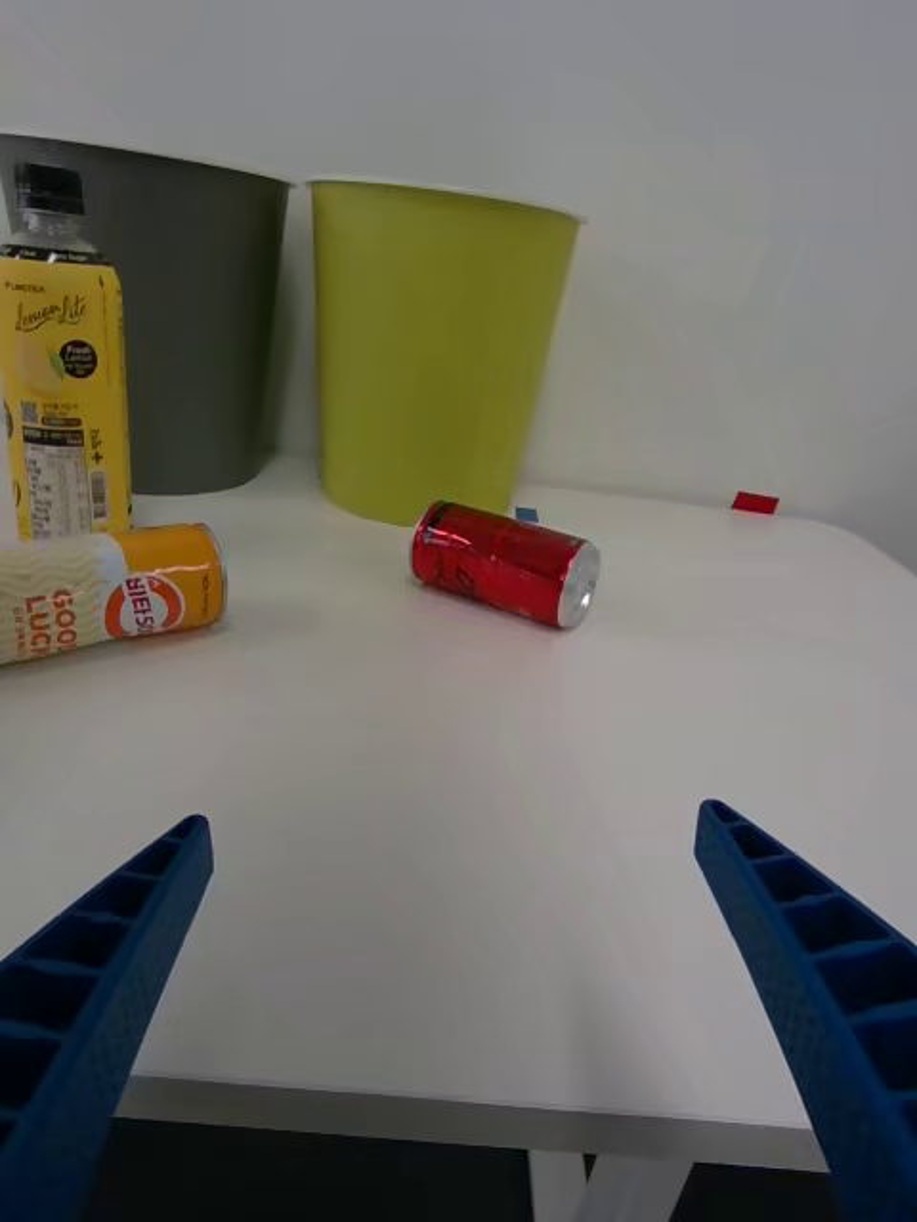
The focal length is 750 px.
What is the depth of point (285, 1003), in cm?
20.3
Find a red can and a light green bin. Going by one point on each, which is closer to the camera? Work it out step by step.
Red can: at (554, 579), depth ~ 41.7 cm
Light green bin: at (434, 340), depth ~ 50.8 cm
Comparison: 41.7 < 50.8
Closer to the camera: red can
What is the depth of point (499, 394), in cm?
54.6
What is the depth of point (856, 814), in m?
0.312
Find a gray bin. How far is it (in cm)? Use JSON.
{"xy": [199, 270], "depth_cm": 49.8}
